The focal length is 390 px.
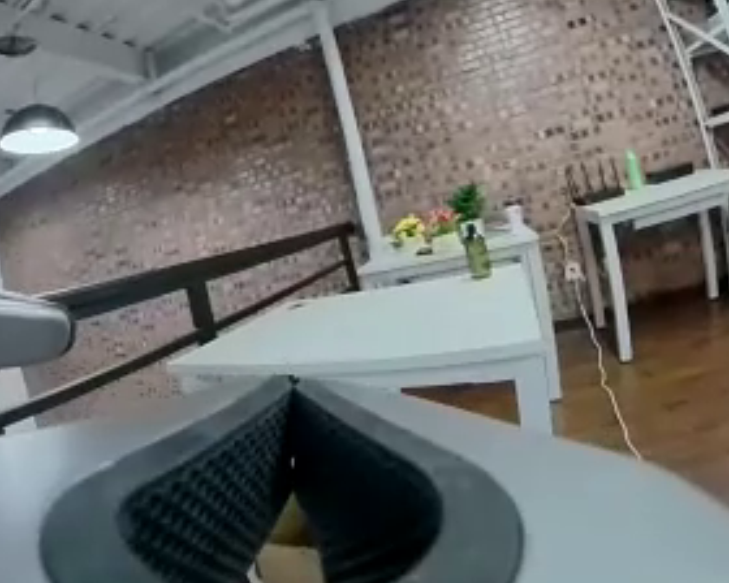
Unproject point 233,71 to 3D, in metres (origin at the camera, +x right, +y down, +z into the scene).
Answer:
(-0.996, -1.676, 2.584)

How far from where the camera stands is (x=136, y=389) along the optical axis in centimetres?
349.5

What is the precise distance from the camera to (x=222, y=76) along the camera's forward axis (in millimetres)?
2621

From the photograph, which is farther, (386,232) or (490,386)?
(386,232)

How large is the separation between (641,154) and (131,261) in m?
4.125

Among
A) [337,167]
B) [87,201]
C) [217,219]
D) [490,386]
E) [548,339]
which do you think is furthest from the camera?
[87,201]

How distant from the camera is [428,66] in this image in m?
2.208

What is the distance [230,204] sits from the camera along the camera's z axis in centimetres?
289.3

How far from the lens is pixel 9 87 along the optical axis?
2.414m

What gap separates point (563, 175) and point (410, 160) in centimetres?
93.2

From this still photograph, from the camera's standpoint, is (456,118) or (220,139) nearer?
(456,118)

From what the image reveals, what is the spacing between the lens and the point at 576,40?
6.306 ft

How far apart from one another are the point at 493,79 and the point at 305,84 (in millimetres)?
1273

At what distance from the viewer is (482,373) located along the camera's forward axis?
0.661m

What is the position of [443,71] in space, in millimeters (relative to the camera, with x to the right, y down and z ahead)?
(535, -1331, 2189)

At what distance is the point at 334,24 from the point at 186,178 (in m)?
1.750

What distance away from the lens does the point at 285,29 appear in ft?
7.707

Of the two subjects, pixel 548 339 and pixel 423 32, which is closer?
pixel 548 339

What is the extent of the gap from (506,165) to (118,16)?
301.7cm

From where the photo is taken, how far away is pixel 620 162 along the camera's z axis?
6.721ft

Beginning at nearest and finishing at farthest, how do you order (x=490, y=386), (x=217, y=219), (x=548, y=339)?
(x=548, y=339)
(x=490, y=386)
(x=217, y=219)

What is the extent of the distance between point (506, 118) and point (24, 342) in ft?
8.196

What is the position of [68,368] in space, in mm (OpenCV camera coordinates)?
(-3181, 1019, 3710)
